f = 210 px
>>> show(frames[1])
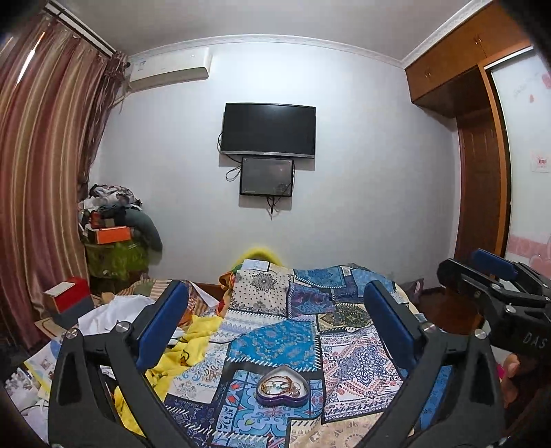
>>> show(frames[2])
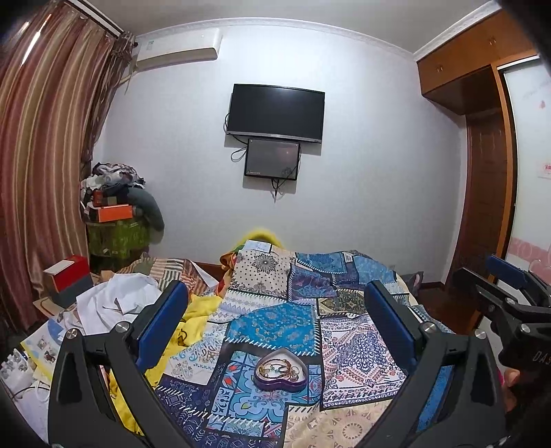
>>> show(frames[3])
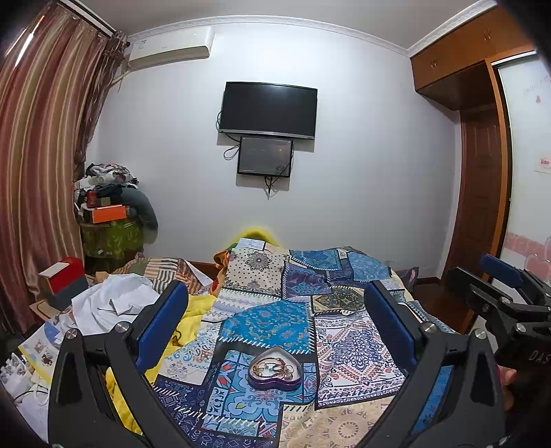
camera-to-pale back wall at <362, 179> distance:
5.4 feet
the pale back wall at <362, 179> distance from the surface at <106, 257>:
7.0 feet
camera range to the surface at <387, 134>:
5.2 feet
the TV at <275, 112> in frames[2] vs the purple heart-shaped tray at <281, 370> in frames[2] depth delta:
3.7 feet
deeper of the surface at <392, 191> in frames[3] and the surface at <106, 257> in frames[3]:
the surface at <392, 191> in frames[3]
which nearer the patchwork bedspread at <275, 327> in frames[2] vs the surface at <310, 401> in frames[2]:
the surface at <310, 401> in frames[2]
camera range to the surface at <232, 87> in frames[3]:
4.6 feet
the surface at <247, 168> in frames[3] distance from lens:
5.0 feet
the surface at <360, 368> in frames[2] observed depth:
1.0 feet
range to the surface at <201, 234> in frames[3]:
5.5 feet
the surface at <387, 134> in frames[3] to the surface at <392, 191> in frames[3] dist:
1.7 feet
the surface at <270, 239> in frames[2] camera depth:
5.5 feet
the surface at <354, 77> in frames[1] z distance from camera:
5.1 feet
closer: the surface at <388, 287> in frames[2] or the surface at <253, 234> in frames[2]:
the surface at <388, 287> in frames[2]
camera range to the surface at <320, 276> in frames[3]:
2.9 feet
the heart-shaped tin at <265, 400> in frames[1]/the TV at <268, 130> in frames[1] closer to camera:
the heart-shaped tin
